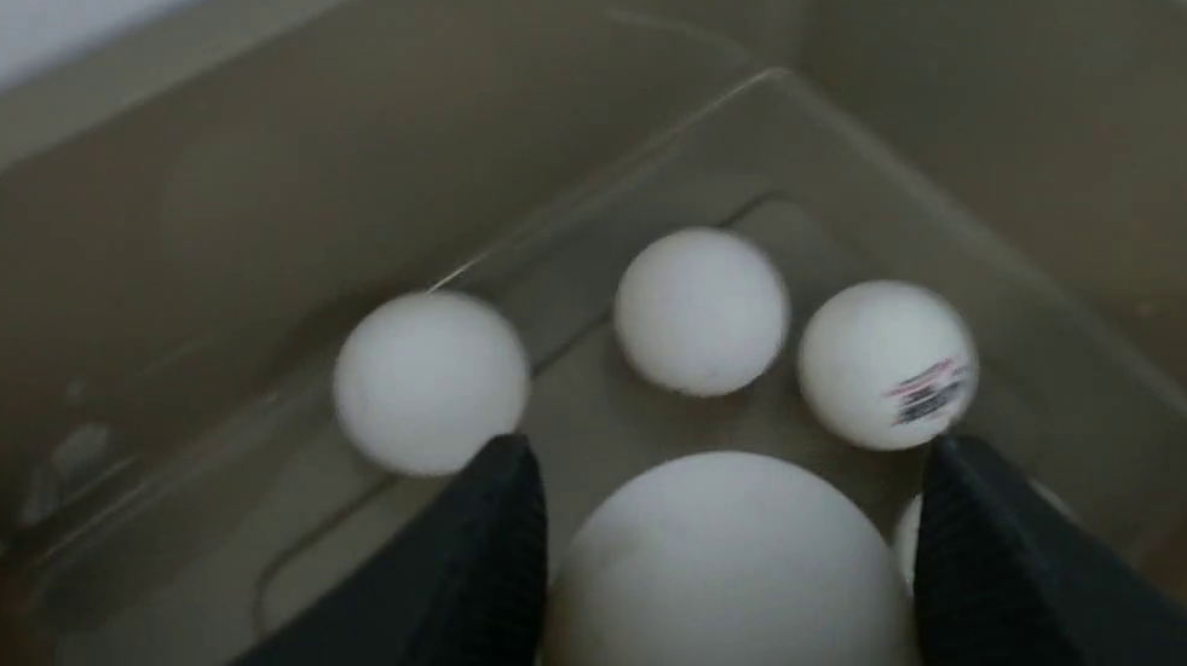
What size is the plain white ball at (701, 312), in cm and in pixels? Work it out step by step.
Real size ≈ 4.3 cm
Endpoints: (615, 312), (789, 312)
Apparent size = 789 - 615 = 174 px
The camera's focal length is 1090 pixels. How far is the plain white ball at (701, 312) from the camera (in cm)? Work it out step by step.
Depth = focal length · real size / apparent size = 1090 · 4.3 / 174 = 26.9 cm
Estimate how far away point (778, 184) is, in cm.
32.3
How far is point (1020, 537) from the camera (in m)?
0.092
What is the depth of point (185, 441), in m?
0.246
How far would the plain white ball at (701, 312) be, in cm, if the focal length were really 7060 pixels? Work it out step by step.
Depth = focal length · real size / apparent size = 7060 · 4.3 / 174 = 174.5 cm
